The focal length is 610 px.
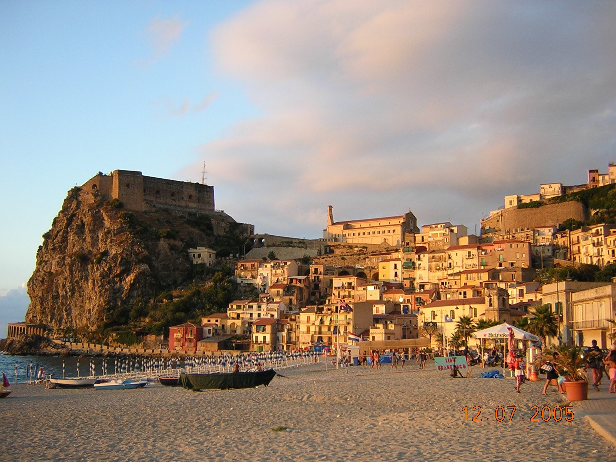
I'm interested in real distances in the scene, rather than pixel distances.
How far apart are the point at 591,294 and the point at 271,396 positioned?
16249 millimetres

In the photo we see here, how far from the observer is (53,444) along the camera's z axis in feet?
49.1

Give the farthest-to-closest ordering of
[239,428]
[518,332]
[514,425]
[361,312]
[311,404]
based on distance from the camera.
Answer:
[361,312] > [518,332] > [311,404] > [239,428] > [514,425]

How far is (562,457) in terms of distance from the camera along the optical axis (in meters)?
10.2

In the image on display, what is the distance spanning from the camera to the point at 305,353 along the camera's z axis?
6062 cm

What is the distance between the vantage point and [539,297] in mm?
54875

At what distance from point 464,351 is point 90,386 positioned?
2458 centimetres

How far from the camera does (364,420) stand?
52.2ft

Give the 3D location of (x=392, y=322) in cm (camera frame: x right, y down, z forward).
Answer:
(860, 934, 6256)

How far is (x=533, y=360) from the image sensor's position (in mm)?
23547

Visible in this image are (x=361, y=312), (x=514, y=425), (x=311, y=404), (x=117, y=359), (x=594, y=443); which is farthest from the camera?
(x=117, y=359)

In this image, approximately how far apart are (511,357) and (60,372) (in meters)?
47.6

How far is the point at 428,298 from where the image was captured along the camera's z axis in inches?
2726

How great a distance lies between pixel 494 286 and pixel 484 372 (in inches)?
1426

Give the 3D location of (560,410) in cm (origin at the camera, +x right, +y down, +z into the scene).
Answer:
(591, 420, 1439)

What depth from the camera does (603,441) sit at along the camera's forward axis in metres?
11.0

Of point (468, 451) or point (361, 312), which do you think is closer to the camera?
point (468, 451)

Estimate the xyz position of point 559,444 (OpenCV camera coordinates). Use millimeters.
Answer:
(4555, 3872, 11133)

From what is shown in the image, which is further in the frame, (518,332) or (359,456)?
(518,332)

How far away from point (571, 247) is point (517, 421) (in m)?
67.6

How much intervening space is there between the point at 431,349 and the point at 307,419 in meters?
39.1

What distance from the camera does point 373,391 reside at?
23.1 meters
